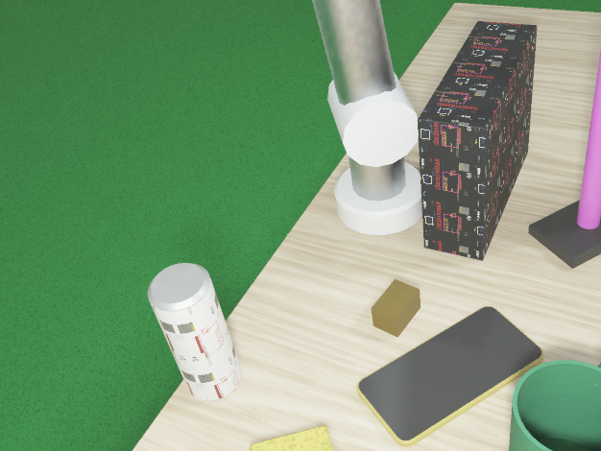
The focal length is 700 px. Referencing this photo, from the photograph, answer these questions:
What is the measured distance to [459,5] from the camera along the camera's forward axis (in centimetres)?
114.2

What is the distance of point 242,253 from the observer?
218.0 centimetres

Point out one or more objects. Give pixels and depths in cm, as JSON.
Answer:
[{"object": "can", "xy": [196, 330], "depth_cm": 57.7}, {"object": "block", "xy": [396, 308], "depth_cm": 65.9}, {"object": "phone", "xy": [447, 374], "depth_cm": 61.9}, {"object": "box", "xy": [476, 137], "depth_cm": 62.3}]

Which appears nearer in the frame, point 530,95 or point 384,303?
point 384,303

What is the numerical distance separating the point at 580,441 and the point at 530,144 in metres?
0.400

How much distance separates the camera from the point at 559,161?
2.686 ft

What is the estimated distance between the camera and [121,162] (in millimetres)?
2655

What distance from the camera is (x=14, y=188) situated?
2637 mm

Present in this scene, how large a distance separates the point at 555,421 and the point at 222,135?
7.370 ft

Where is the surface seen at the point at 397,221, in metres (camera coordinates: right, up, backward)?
(0.104, 0.005, -0.757)

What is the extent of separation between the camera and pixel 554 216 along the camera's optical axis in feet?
2.405

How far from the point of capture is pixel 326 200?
0.831 m

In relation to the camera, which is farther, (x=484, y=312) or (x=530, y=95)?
(x=530, y=95)

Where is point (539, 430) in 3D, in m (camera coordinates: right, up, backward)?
(0.187, -0.160, -0.558)

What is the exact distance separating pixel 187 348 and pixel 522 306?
0.317m

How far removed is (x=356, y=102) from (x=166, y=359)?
139.3 cm

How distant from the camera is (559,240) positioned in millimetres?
707
